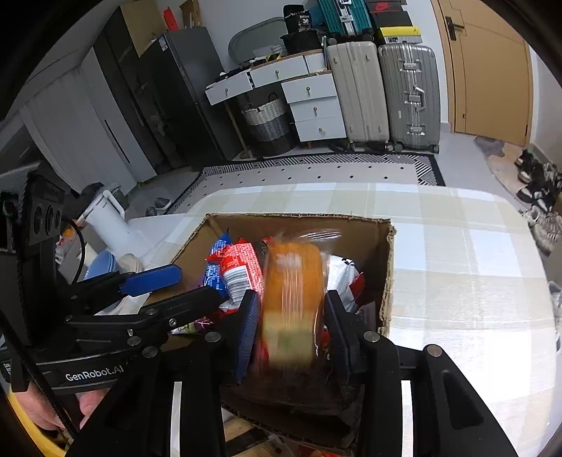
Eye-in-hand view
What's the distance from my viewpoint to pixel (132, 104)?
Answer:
165cm
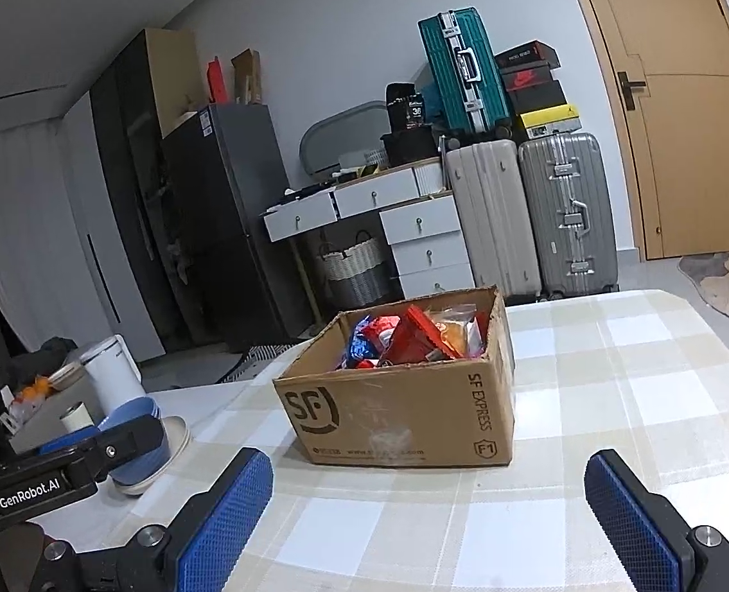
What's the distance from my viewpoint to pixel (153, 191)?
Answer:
250cm
